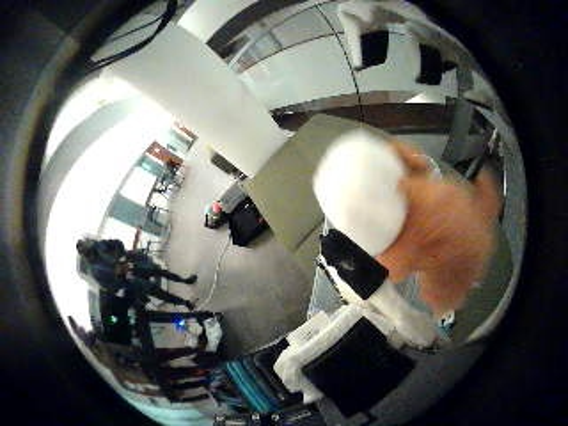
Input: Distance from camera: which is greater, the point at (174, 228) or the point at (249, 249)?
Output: The point at (174, 228)
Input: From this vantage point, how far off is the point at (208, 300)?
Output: Around 4.2 feet
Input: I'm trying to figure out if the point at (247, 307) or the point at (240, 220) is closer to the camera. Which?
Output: The point at (247, 307)
